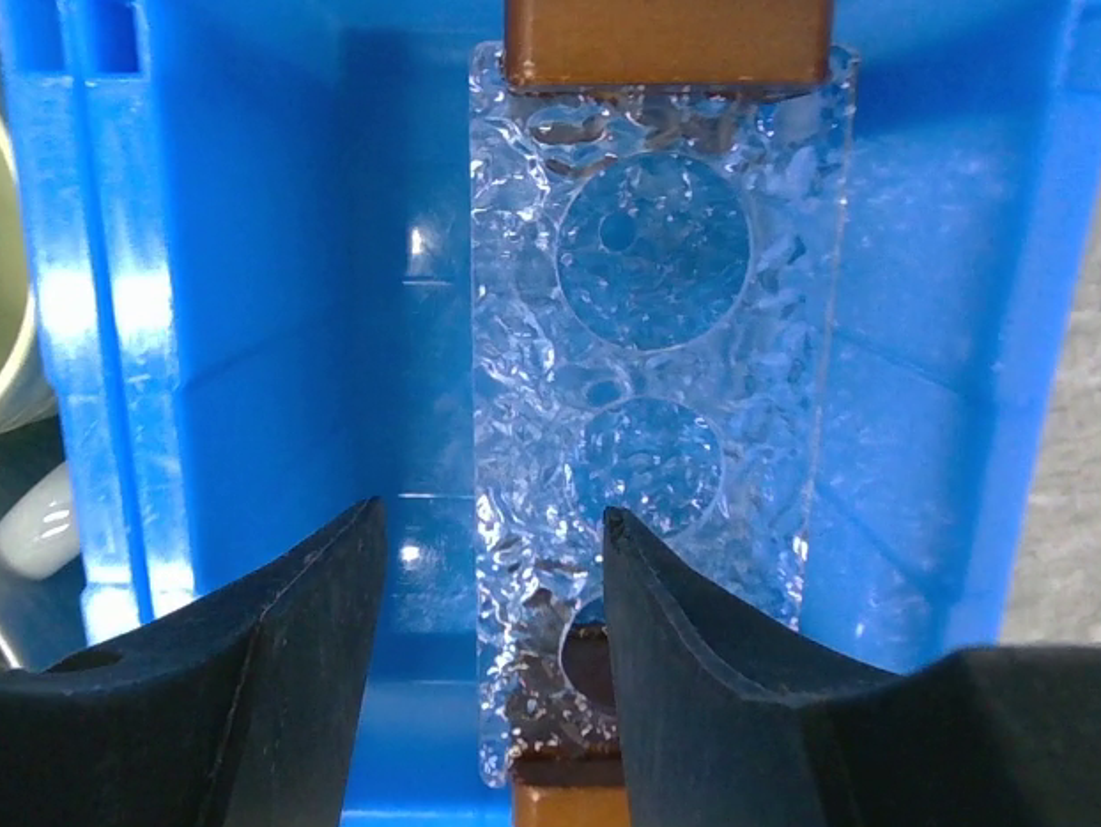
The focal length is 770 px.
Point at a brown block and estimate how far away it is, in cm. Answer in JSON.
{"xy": [579, 43], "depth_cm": 13.3}
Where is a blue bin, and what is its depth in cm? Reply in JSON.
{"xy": [241, 131], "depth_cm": 14.2}
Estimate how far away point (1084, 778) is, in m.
0.030
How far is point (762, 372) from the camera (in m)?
0.161
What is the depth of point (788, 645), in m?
0.079
